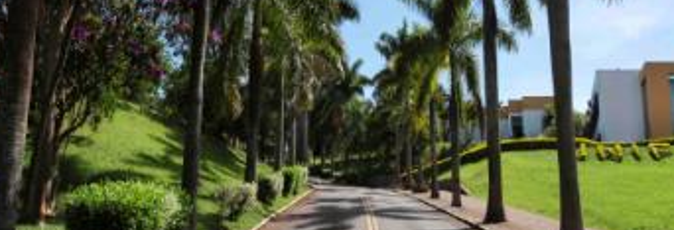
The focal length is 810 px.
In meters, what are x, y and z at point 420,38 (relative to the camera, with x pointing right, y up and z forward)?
(3.90, 3.60, 38.15)

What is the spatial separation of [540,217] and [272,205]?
9.55m

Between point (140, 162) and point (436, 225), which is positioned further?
point (140, 162)

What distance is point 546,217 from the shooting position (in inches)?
1146

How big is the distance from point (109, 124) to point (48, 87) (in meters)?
22.1

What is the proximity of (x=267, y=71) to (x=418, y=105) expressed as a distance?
9.42 m

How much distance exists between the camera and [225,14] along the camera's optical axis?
2600 cm

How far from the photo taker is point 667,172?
160 ft

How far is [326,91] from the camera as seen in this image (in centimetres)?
7401

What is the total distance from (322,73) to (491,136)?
21.7 metres

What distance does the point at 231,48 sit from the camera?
2831cm

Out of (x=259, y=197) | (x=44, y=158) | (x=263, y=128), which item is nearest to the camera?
(x=44, y=158)

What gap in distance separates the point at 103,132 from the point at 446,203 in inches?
635

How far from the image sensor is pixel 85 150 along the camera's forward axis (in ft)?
97.3

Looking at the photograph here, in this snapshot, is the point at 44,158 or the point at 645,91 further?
the point at 645,91

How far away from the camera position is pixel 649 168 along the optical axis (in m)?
52.6

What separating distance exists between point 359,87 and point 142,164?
3999 centimetres

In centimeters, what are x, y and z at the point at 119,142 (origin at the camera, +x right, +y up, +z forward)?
(-911, -115, 3353)

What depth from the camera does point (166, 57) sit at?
66.5 feet

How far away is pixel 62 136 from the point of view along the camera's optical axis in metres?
19.3

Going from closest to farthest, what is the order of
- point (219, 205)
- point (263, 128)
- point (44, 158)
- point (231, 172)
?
1. point (44, 158)
2. point (219, 205)
3. point (231, 172)
4. point (263, 128)

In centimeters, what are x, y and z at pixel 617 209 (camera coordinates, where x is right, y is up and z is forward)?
(1054, -355, 3117)

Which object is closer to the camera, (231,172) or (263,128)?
(231,172)
